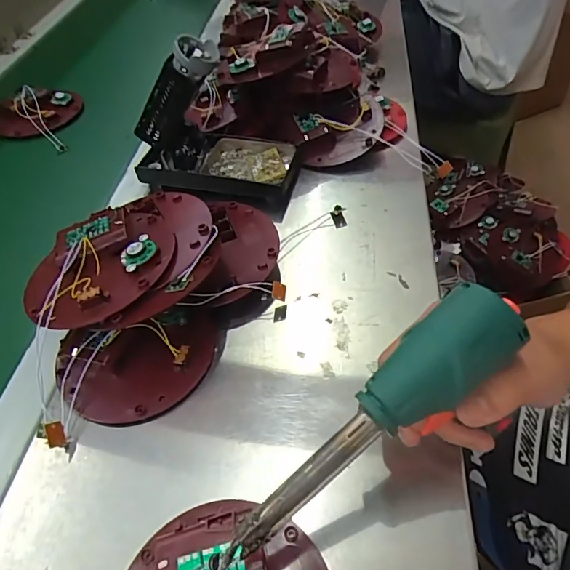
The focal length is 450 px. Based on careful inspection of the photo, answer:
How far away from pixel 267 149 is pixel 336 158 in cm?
7.9

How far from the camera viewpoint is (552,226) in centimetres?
84.1

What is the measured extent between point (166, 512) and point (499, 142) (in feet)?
3.626

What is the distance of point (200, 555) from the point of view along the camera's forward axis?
9.69 inches

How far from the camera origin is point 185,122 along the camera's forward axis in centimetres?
48.3

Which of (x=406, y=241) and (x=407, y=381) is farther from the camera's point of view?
(x=406, y=241)

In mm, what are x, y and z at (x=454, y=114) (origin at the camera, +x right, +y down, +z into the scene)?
(369, -372, 976)

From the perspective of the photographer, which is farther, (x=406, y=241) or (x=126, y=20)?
(x=126, y=20)

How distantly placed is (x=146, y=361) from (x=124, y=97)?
1.087m

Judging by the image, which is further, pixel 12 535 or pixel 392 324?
pixel 392 324

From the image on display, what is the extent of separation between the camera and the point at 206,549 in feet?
0.813

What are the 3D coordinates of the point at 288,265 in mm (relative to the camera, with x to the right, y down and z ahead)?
(3, -18, 421)

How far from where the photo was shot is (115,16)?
98.4cm

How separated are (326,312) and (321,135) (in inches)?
8.95

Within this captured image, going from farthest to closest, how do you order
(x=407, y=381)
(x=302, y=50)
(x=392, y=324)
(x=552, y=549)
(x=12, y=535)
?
(x=302, y=50), (x=552, y=549), (x=392, y=324), (x=12, y=535), (x=407, y=381)

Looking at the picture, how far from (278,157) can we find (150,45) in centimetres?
80.7

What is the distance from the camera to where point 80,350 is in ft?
1.111

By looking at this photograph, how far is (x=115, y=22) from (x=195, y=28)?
182 mm

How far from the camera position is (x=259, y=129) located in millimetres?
534

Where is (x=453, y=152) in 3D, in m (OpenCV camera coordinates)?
(0.401, -0.316, 1.066)

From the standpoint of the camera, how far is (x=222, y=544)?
0.248m

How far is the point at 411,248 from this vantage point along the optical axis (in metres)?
0.415

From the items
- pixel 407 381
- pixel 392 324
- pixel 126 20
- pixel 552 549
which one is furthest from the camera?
pixel 126 20
